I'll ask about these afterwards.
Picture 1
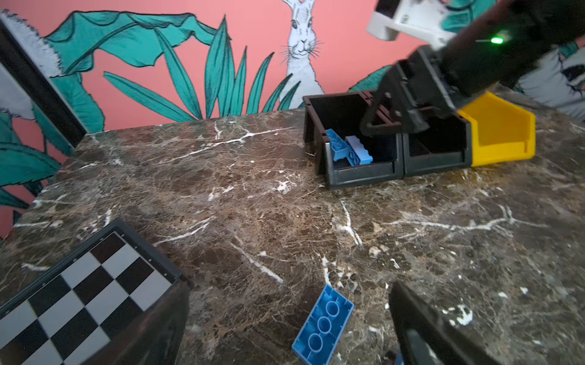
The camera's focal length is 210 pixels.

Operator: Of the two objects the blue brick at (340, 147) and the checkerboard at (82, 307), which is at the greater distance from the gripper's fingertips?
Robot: the blue brick
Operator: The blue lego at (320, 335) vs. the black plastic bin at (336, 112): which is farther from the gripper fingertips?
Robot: the black plastic bin
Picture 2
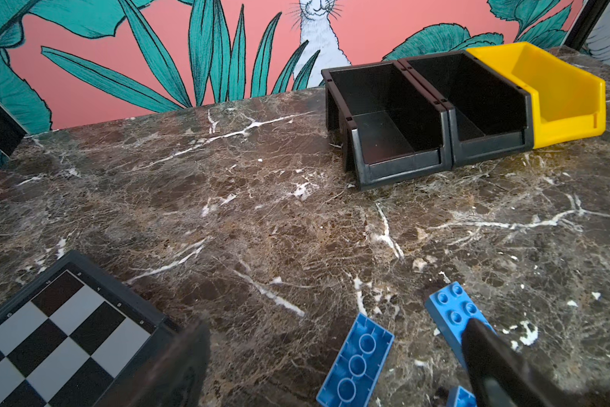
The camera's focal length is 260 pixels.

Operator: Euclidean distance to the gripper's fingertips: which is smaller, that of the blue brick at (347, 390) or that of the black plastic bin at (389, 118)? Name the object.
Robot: the blue brick
